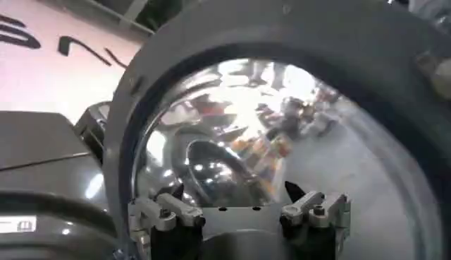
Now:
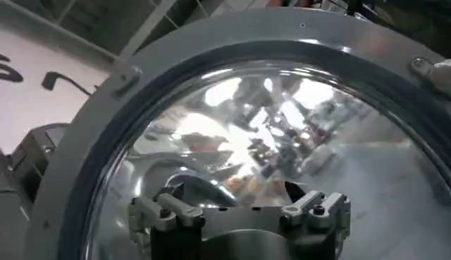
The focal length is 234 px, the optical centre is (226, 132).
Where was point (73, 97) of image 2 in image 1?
[89, 63]
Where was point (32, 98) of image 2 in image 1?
[51, 64]
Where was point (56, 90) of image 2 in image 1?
[71, 56]
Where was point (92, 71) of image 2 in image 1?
[100, 33]
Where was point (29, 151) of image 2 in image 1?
[87, 124]
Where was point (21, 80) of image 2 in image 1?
[38, 46]
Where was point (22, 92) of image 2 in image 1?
[42, 59]
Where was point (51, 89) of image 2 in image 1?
[67, 55]
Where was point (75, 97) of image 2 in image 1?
[90, 62]
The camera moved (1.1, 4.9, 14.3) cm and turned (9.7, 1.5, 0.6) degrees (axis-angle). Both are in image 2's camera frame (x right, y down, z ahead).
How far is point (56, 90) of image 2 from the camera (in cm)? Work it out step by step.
Match in image 1: (71, 56)
Lens distortion: small
Corrected for the turn = (71, 56) rotated by (-9.7, -1.5, -0.6) degrees = (68, 99)
Parallax in x = 68 - 56 = 12 px
Pixels from centre = 68 - 226 = -158 px
Depth = (focal length * move right - pixels from centre * move ahead) / parallax = (234 * 1.1 - (-158) * 14.3) / 12 = (257.4 - (-2259.4)) / 12 = 2516.8 / 12 = 209.7 cm
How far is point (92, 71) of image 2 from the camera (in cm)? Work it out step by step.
Match in image 1: (100, 33)
Lens distortion: small
Corrected for the turn = (100, 33) rotated by (-9.7, -1.5, -0.6) degrees = (98, 77)
Parallax in x = 98 - 92 = 6 px, too small to triangulate
Estimated depth ~ 312.7 cm
